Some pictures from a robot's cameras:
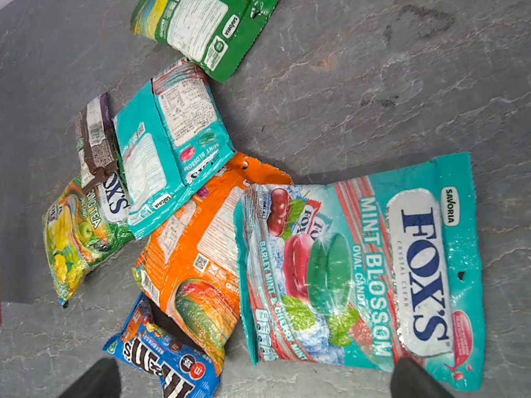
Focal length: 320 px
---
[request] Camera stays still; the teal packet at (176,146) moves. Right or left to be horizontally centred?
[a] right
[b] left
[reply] [a] right
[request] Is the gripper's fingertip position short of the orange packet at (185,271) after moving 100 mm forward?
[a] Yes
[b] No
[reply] [a] Yes
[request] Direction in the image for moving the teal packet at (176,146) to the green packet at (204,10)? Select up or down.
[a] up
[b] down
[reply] [a] up
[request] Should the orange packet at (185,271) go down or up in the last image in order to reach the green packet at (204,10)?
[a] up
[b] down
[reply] [a] up
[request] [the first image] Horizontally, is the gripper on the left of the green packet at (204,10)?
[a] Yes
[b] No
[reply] [b] No
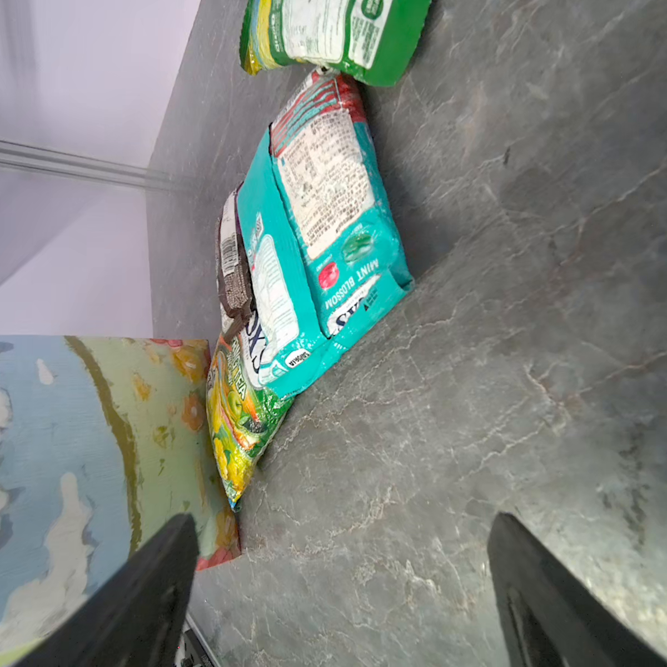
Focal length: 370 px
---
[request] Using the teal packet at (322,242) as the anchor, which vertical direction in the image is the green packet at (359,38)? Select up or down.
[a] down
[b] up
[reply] [b] up
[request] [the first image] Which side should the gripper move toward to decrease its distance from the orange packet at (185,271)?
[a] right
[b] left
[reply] [b] left
